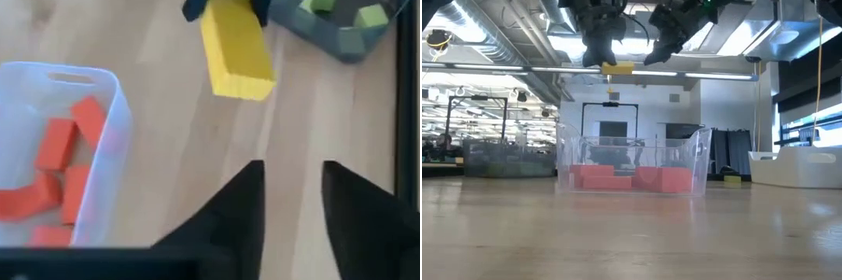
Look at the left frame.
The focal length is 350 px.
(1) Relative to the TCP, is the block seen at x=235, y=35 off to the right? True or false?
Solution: false
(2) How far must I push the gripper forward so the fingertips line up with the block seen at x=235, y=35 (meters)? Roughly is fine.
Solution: 0.06 m
